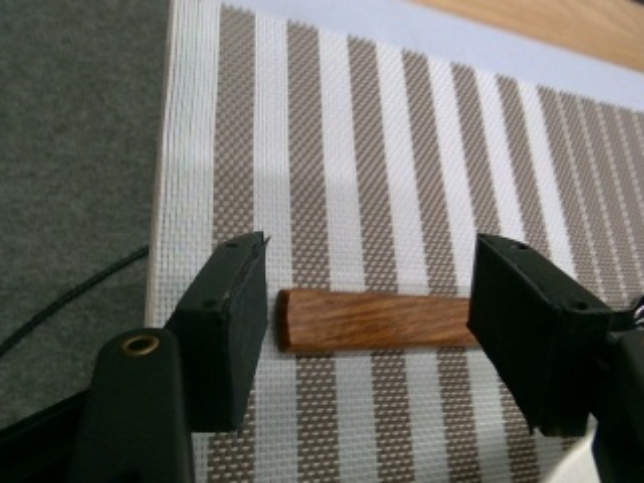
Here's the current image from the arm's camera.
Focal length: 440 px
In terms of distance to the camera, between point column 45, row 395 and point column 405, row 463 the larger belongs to point column 45, row 395.
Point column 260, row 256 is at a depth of 0.09 m.
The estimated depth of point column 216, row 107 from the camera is 0.14 m.
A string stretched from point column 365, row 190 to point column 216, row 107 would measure 0.05 m.
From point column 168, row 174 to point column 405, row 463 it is 0.11 m.
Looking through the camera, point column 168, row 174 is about 0.12 m away.
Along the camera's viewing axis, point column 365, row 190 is 0.14 m out.
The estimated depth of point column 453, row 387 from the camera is 0.13 m.
